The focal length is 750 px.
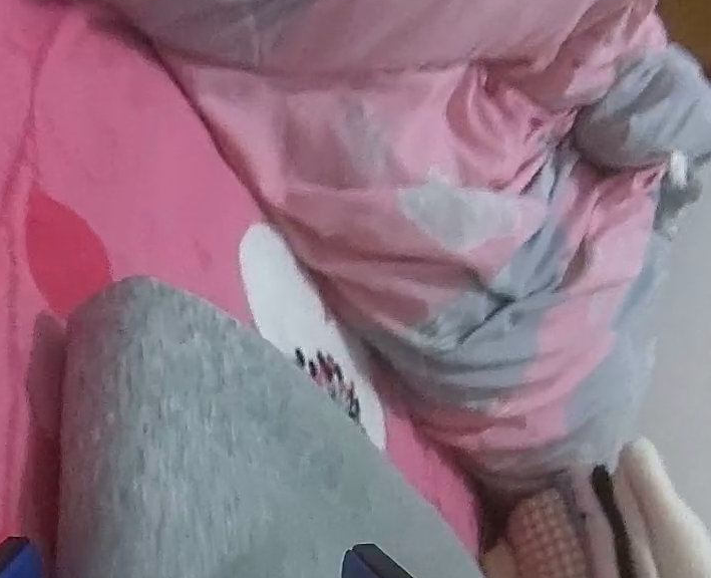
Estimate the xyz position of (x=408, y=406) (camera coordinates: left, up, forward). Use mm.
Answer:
(-43, -91, 587)

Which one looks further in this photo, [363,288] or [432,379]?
[432,379]

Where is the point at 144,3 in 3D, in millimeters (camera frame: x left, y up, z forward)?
(87, 128, 308)

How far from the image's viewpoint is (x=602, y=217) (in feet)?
2.174

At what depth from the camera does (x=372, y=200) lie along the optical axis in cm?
43.5

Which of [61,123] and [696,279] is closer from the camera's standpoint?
[61,123]

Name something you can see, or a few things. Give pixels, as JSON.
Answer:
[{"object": "grey fleece garment", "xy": [191, 504]}]

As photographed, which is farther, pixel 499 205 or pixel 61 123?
pixel 499 205

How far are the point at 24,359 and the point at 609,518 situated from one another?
63.5 centimetres

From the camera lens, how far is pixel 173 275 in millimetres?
303

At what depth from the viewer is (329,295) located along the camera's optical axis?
0.475m

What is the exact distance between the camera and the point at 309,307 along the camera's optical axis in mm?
445

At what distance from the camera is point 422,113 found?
0.473 m

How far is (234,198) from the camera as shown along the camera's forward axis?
0.391 metres

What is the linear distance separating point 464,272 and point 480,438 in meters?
0.226

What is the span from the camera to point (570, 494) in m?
0.722

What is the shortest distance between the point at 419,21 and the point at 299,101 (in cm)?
8.2

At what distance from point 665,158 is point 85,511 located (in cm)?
63.6
